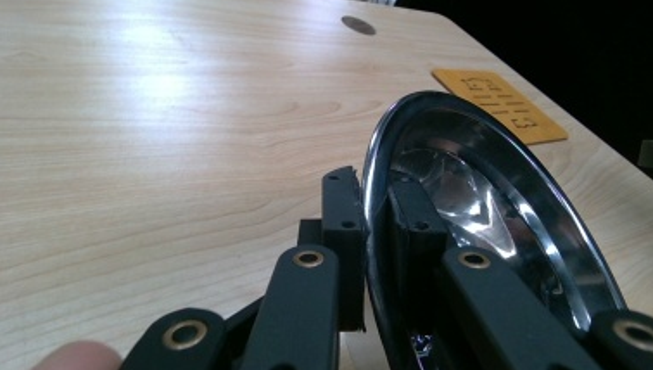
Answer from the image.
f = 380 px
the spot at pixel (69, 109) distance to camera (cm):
22.8
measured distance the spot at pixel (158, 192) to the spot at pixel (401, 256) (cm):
16.6
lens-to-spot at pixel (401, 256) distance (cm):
8.2
